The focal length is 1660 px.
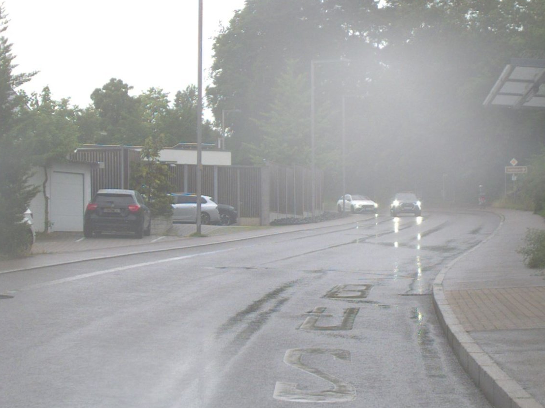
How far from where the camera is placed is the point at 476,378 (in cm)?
1361

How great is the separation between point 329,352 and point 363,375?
1.75 meters

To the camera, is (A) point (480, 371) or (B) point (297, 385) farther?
(A) point (480, 371)

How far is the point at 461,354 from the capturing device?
50.7 ft

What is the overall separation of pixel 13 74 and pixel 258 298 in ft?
42.3

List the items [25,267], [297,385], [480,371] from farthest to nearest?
[25,267] → [480,371] → [297,385]

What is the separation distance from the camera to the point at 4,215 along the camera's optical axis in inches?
1353

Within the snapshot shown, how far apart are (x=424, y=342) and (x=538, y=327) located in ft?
3.99

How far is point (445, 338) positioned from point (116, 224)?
1301 inches

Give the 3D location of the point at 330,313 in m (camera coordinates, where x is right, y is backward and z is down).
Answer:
(0.72, -20.58, 1.35)

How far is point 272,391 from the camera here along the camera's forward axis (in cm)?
1245

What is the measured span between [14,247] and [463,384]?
72.6ft

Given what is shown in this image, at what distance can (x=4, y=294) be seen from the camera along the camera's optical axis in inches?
905

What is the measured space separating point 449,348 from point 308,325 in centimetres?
295

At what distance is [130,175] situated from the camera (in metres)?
62.3

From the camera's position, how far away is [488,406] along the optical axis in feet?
39.0

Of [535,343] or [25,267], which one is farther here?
[25,267]

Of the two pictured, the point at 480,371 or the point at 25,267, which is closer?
the point at 480,371

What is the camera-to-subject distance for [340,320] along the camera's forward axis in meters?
19.3

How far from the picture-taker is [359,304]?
71.7 ft

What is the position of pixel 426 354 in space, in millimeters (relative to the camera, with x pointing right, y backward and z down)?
(1434, -15517, 1390)

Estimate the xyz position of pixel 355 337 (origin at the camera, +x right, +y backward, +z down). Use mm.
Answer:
(845, -17011, 1355)

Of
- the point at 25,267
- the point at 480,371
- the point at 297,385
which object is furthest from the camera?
the point at 25,267
